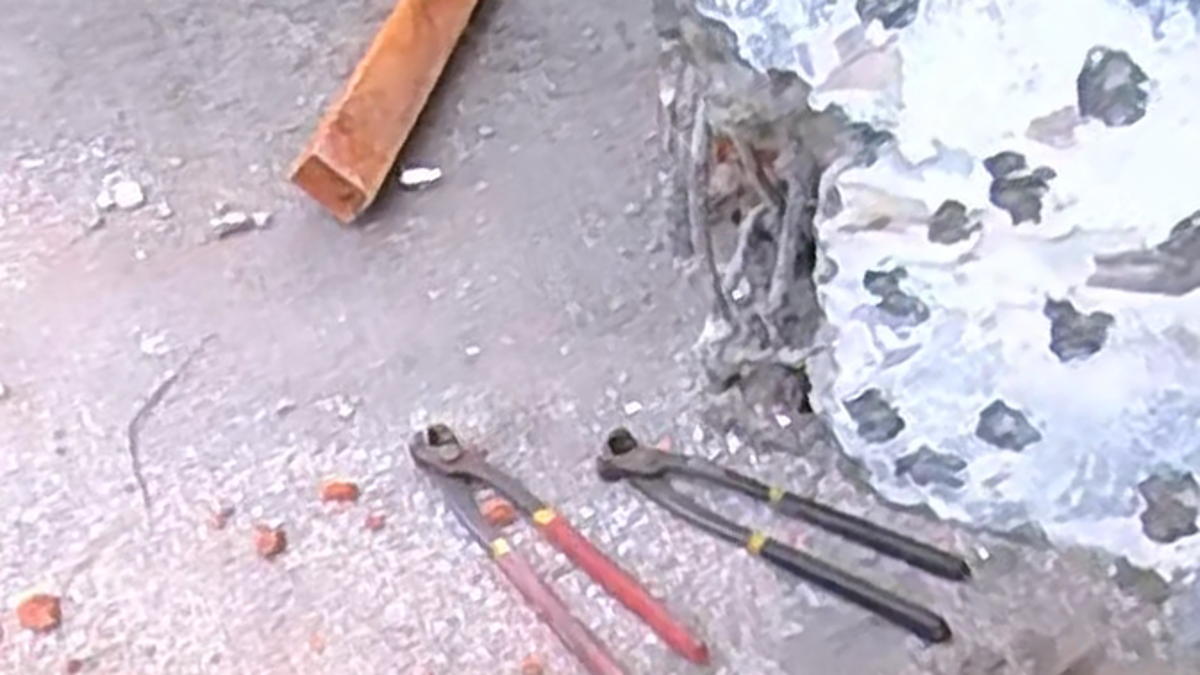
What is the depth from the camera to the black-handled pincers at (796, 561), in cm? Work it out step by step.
Edge pixels: (606, 440), (962, 581)
Real size across the line of sight: about 22.2 cm
Size in the image = sqrt((962 - 606)^2 + (581 - 440)^2) = 383 px
Focal length: about 1320 px
Distance from the camera = focal length * real size / size in the image = 1320 * 22.2 / 383 = 76.5 cm
